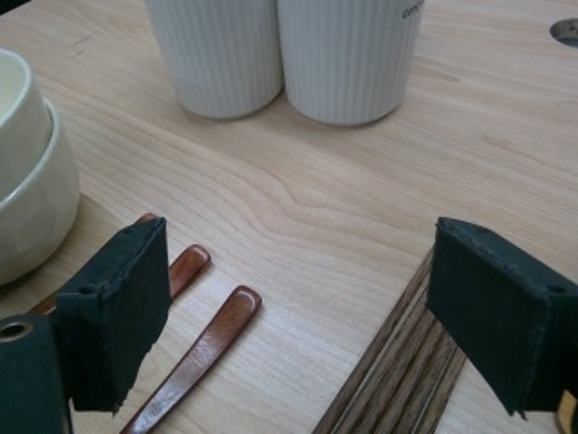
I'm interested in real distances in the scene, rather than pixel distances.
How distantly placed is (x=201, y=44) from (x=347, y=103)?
0.317 feet

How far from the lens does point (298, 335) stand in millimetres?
183

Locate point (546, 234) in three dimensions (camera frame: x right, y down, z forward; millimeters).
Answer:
(132, 9, 209)

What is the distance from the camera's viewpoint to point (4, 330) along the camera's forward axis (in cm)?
6.0

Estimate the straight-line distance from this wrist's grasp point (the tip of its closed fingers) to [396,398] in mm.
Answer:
93

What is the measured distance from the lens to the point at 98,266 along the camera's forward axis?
7.1 centimetres

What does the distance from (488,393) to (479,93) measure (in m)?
0.206

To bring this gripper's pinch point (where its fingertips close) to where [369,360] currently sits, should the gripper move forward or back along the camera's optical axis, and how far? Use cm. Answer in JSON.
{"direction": "forward", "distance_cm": 5.9}

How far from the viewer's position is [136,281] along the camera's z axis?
74 mm

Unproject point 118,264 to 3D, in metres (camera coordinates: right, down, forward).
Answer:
(-0.032, 0.009, 0.072)

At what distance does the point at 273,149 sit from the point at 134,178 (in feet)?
0.309

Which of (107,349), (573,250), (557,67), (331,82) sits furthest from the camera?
(557,67)

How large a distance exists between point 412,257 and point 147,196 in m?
0.161

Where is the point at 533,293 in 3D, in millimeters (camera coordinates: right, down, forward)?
(41, 13, 69)

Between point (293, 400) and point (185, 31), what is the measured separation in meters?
0.206

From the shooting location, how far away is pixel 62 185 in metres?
0.192

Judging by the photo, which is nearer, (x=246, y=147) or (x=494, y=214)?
(x=494, y=214)

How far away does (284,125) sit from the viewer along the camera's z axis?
27.6cm

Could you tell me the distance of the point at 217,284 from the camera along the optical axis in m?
0.201

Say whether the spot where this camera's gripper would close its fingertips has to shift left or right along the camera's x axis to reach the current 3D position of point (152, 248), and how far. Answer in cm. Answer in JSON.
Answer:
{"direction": "left", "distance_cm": 3.2}

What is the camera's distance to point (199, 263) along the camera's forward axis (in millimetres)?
204

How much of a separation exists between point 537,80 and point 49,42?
43.8cm

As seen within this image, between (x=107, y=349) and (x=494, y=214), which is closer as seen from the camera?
(x=107, y=349)

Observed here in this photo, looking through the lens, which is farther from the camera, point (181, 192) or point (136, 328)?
point (181, 192)

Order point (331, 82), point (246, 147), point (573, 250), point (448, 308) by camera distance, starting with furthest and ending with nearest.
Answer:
point (246, 147) > point (331, 82) > point (573, 250) > point (448, 308)

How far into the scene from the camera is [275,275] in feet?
0.666

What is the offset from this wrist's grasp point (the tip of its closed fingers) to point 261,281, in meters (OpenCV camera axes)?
(-0.017, 0.026, 0.089)
